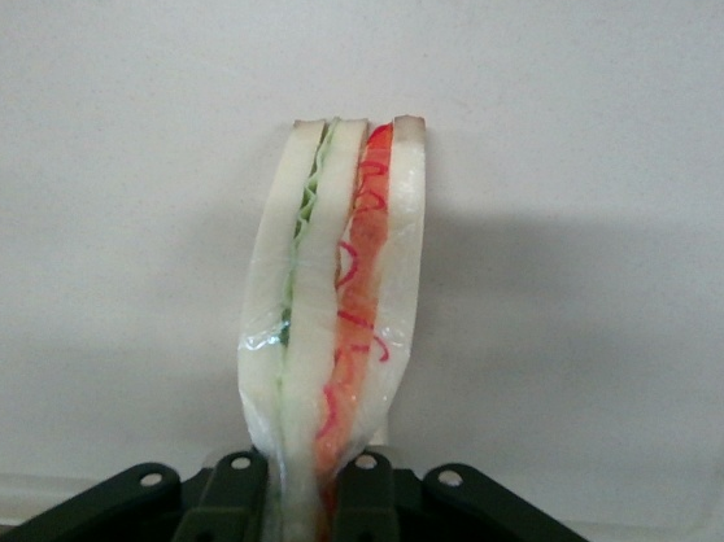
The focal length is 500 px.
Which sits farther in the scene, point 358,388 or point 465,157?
point 465,157

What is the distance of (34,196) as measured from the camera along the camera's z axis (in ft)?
0.642

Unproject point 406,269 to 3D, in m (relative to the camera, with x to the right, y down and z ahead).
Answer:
(0.013, -0.001, 0.143)

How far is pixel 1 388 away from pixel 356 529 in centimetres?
20.5

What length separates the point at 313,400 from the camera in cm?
12.2

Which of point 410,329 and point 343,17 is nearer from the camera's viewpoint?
point 410,329

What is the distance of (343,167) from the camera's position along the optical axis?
0.536ft

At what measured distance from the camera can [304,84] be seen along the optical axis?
0.183 metres

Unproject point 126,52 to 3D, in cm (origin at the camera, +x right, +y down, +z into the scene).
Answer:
(-8.6, -8.0, 18.0)

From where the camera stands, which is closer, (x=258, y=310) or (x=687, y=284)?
(x=258, y=310)

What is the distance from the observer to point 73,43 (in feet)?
0.589

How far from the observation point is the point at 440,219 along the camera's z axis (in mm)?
196

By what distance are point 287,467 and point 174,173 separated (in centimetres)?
12.5

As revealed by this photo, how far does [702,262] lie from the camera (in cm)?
19.9

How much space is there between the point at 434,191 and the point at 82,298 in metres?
0.151

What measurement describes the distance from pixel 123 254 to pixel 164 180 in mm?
36

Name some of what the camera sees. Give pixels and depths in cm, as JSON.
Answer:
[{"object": "sandwich", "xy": [341, 282], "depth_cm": 13.7}, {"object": "tray", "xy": [94, 204], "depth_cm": 19.6}]

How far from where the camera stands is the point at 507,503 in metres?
0.102
